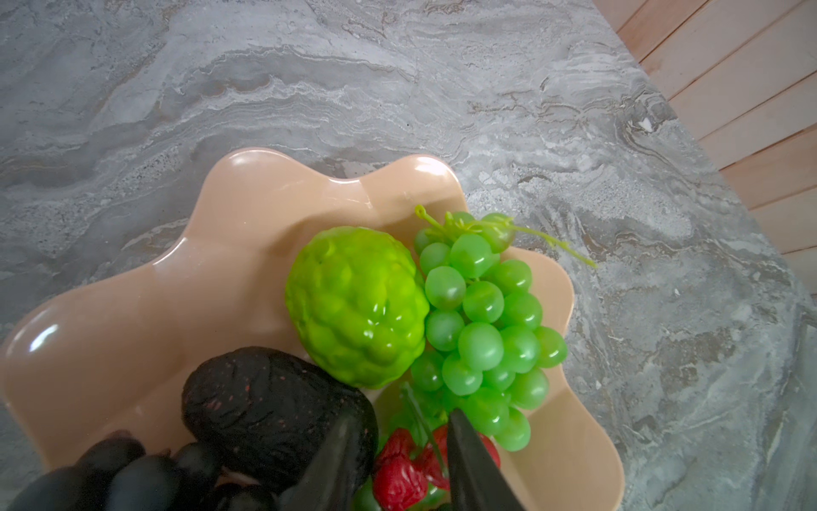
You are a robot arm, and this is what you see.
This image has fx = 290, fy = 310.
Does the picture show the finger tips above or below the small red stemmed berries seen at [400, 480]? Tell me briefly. The finger tips appear above the small red stemmed berries seen at [400, 480] in the picture.
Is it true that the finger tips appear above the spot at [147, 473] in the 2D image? Yes.
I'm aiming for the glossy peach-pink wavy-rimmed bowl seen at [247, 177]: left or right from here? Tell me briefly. Left for the glossy peach-pink wavy-rimmed bowl seen at [247, 177].
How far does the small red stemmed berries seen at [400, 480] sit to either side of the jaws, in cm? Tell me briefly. From here, 0.1 cm to the right.
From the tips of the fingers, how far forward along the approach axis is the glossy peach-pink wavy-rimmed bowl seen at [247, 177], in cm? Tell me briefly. Close to 7.6 cm.
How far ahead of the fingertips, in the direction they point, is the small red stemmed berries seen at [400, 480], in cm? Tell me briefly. I'd say 0.9 cm.
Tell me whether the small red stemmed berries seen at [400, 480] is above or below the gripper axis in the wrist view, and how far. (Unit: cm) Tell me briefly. Estimate: 4.4 cm down.
